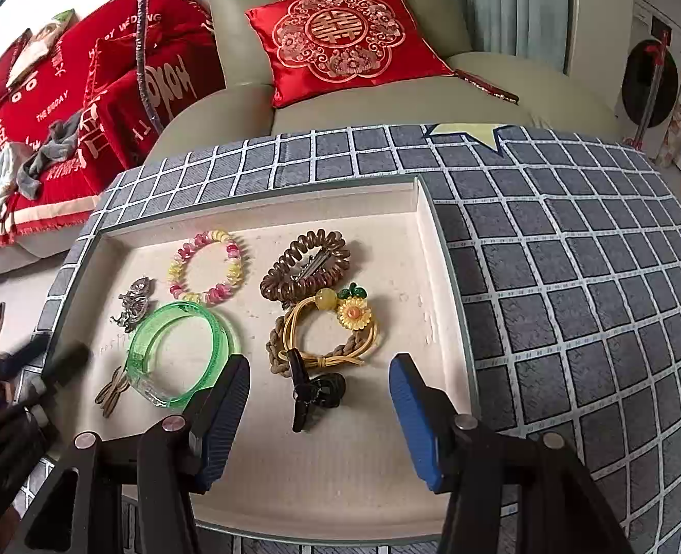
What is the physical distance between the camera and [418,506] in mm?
124

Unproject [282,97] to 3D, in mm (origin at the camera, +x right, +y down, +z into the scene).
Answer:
(-123, -399, 615)

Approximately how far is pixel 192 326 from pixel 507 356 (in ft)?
0.665

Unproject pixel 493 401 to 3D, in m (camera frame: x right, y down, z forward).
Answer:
(0.085, 0.068, 0.150)

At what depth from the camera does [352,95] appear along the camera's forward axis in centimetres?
56.8

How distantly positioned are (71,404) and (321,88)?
2.241ft

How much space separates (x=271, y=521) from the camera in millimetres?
125

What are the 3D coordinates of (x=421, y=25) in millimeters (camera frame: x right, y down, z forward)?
(245, -708, 663)

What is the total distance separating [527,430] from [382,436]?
0.083m

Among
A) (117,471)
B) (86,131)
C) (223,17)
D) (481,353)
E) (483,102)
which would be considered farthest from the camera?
(223,17)

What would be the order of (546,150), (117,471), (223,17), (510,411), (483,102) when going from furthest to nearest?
(223,17) → (483,102) → (546,150) → (510,411) → (117,471)

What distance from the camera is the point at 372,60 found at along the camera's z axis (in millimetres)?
576

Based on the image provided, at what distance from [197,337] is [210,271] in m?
0.054

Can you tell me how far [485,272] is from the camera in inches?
7.72

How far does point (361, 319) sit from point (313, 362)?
35 mm

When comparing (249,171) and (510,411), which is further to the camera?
(249,171)

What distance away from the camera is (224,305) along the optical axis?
0.203 m

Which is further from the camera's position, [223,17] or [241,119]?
[223,17]

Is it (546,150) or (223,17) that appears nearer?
(546,150)

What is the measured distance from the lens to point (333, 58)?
575 mm

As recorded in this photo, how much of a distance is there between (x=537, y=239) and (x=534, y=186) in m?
0.065

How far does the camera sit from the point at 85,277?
0.214 m

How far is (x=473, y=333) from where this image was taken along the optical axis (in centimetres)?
17.5
